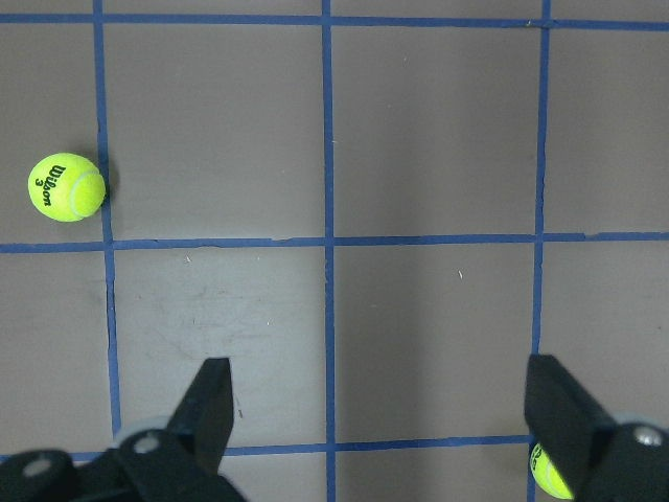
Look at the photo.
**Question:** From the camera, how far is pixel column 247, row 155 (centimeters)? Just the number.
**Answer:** 52.6

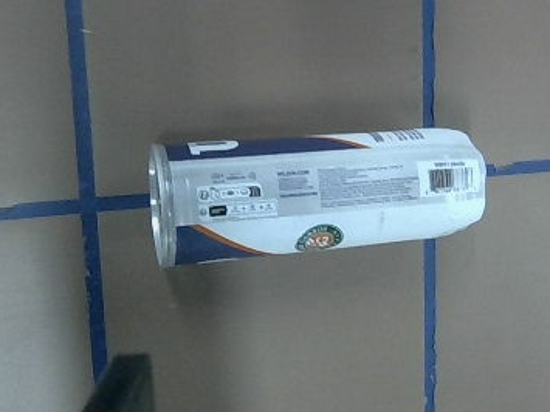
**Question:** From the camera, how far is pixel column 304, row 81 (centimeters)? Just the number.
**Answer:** 49.3

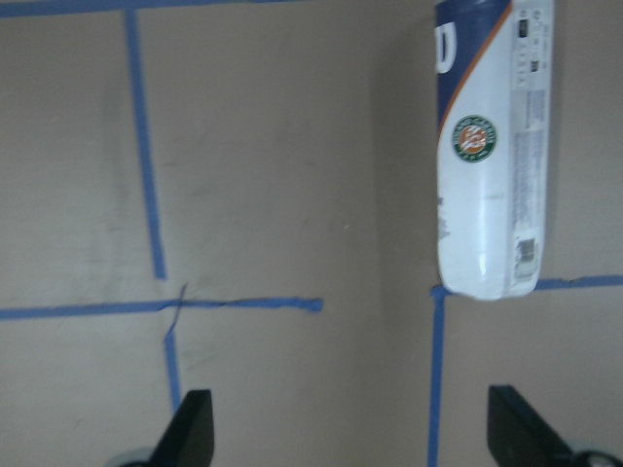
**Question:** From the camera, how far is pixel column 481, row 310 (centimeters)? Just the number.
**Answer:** 39.8

